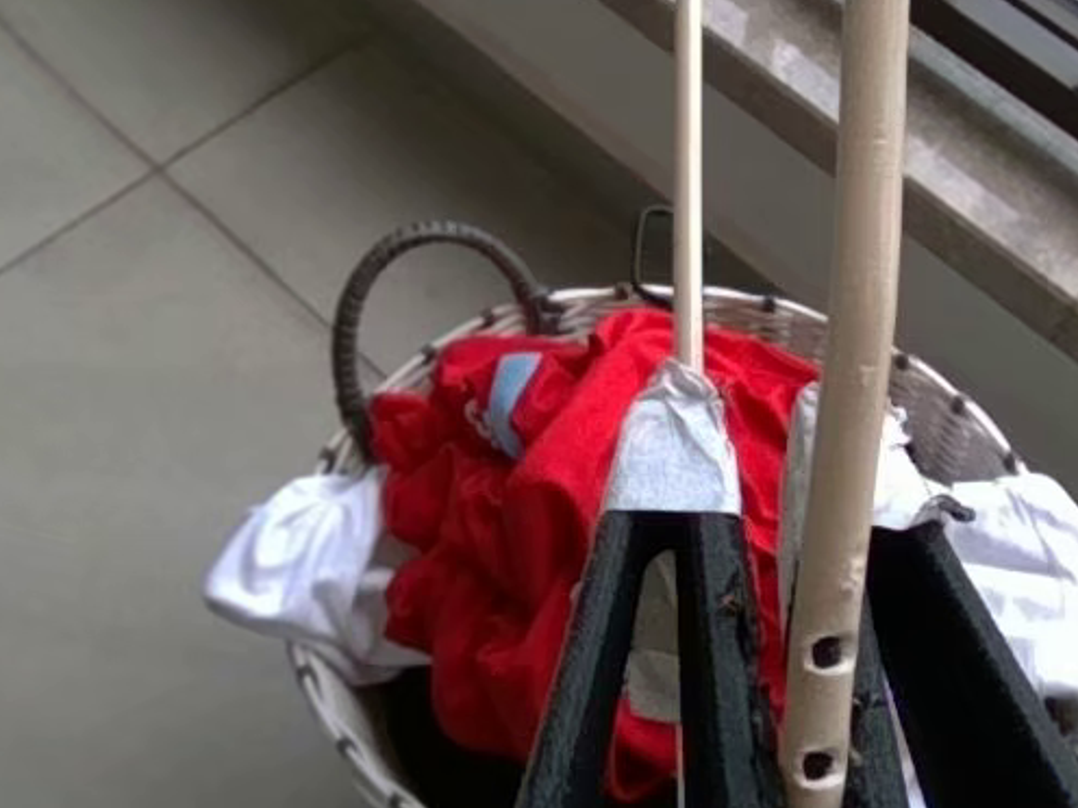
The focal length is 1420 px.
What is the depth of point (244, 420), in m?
1.08
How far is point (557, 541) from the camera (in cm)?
56.8
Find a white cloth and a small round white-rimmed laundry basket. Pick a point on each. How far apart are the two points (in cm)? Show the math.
White cloth: pixel (296, 585), depth ≈ 65.5 cm
Small round white-rimmed laundry basket: pixel (963, 448), depth ≈ 73.9 cm
Gap in the image plane ≈ 33.3 cm
Depth gap = 73.9 - 65.5 = 8.4 cm
Distance = √(gap in the image plane² + depth gap²) = √(33.3² + 8.4²) = 34.3 cm
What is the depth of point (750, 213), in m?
1.03
